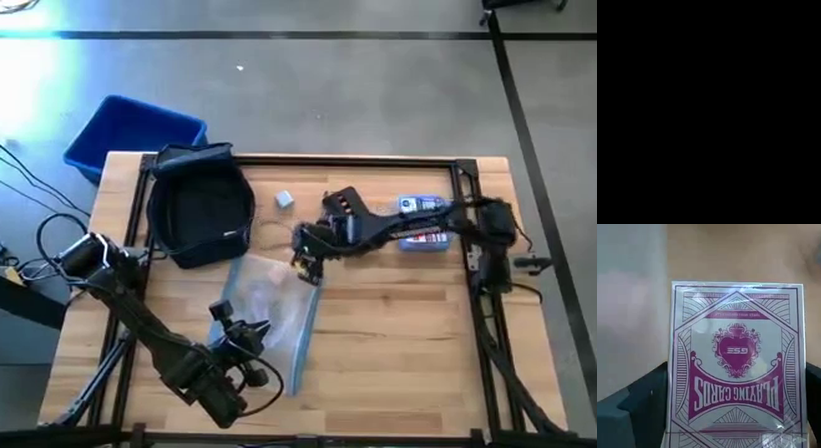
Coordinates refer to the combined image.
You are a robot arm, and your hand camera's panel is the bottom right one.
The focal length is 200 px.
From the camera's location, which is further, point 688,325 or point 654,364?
point 654,364

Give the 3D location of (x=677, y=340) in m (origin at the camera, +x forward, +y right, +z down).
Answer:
(0.090, -0.014, 0.002)

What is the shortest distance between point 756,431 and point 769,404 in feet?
0.04

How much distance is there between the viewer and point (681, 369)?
8.8 centimetres

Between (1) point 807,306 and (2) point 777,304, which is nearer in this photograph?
(2) point 777,304

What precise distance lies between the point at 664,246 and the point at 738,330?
0.429 feet

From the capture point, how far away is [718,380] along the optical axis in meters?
0.09

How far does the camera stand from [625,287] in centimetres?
17.1

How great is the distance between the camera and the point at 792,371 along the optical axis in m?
0.09

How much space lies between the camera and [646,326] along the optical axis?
168mm

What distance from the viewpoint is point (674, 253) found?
7.12 inches

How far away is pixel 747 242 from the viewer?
190 mm

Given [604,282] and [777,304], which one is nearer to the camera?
[777,304]

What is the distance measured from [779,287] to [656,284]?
0.12m

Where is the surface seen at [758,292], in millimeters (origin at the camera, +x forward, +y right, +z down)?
(91, 23, -20)

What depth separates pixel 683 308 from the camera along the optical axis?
0.09 metres

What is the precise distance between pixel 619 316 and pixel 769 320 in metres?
0.13
